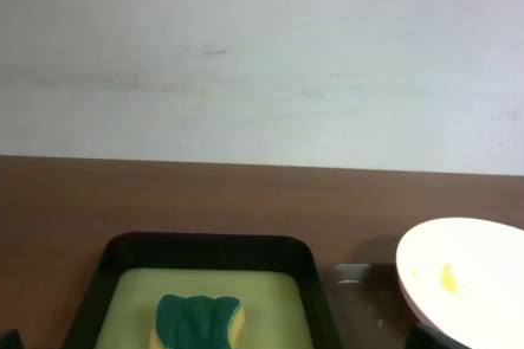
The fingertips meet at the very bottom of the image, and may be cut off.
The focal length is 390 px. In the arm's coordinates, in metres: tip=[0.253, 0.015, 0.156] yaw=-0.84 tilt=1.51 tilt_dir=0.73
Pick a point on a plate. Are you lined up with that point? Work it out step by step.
Plate: pixel (498, 288)
Where the gripper would land, going straight down: below the image
Gap right in the image ≈ 0.274 m
Gap up in the image ≈ 0.215 m
Image right, in the arm's axes = (cos(yaw), sin(yaw)) = (cos(-0.84), sin(-0.84)) = (0.667, -0.745)
Image up, in the arm's axes = (-sin(yaw), cos(yaw)) = (0.745, 0.667)
Move = gap right × image right + gap up × image up = 0.274 × (0.667, -0.745) + 0.215 × (0.745, 0.667) = (0.343, -0.061) m
Target = tip + move = (0.253, 0.015) + (0.343, -0.061) = (0.596, -0.046) m
Distance to move = √(0.343² + (-0.061)²) = 0.348 m
Lined up (within 0.02 m)? 0.348 ≥ 0.02, so no
